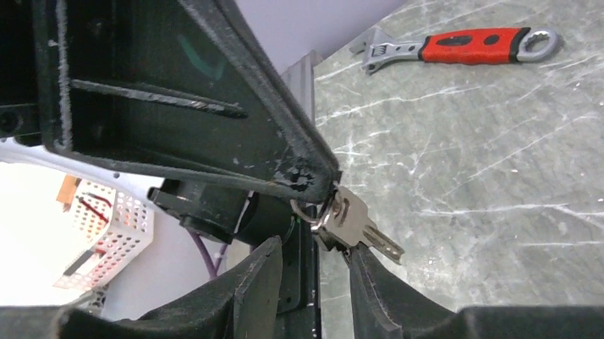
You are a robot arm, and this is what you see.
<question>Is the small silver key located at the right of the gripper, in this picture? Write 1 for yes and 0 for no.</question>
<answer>1</answer>
